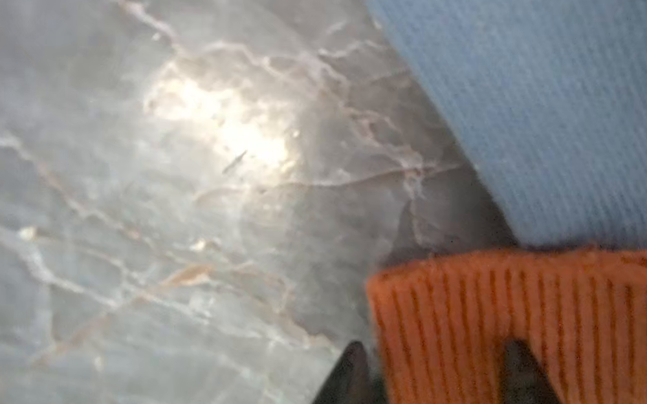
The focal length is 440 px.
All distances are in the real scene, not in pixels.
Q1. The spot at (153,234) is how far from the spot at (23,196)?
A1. 1.0 inches

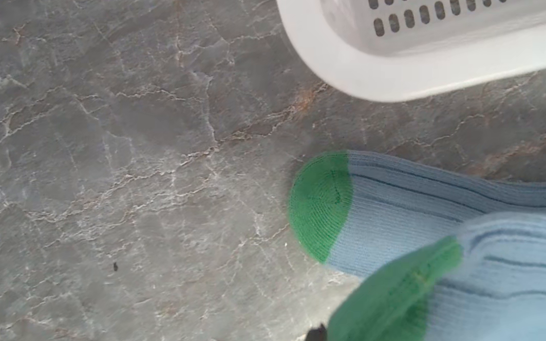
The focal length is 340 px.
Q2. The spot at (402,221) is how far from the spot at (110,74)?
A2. 8.1 inches

